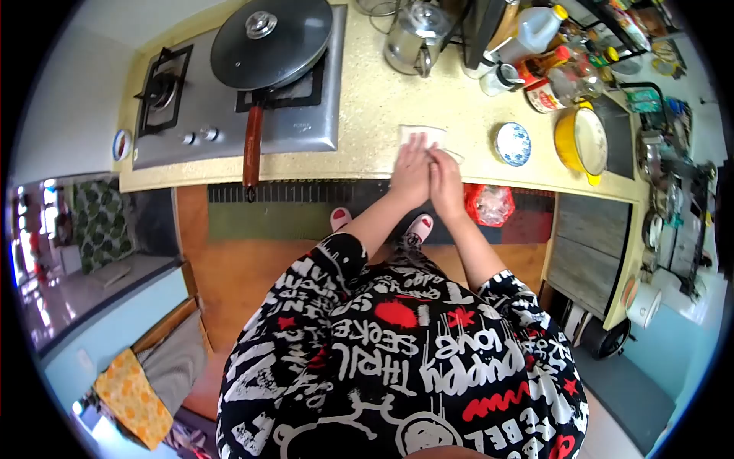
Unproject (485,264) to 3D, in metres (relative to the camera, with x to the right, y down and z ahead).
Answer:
(0.215, 0.087, 0.414)

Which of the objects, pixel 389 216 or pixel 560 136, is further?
pixel 560 136

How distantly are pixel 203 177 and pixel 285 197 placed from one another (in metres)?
0.858

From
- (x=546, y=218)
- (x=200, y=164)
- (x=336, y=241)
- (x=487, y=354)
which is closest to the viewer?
(x=487, y=354)

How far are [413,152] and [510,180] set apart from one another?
0.953ft

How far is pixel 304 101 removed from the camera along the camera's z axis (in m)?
0.498

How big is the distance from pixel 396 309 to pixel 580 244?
1.499m

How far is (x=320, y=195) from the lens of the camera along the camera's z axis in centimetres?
139.0

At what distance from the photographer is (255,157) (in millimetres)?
370

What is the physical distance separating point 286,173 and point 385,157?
23.9 centimetres

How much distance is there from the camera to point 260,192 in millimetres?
1380

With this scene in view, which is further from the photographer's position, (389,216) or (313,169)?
(313,169)

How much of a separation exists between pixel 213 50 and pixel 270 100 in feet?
0.658

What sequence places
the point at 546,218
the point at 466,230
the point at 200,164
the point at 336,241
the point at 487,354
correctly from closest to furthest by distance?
1. the point at 487,354
2. the point at 336,241
3. the point at 466,230
4. the point at 200,164
5. the point at 546,218

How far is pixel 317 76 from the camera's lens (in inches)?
19.06

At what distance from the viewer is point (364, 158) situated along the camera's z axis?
1.764ft

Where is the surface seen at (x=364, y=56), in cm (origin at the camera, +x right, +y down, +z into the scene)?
(-2.4, -40.6, 49.0)

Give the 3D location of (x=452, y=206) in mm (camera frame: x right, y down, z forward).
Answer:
(160, -25, 464)

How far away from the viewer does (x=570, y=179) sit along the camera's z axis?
56.7 cm

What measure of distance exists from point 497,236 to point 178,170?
1759 millimetres

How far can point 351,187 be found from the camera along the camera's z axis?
4.571 feet

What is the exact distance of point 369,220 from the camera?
1.475ft

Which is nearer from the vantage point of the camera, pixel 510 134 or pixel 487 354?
pixel 487 354
